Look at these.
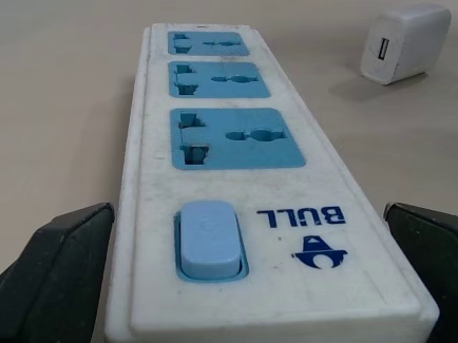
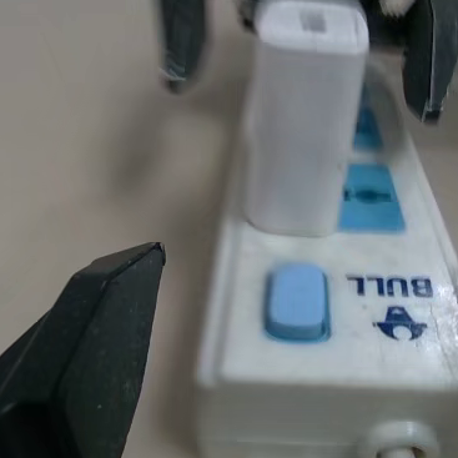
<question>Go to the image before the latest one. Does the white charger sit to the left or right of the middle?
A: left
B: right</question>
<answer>B</answer>
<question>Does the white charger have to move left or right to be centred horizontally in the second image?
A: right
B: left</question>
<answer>B</answer>
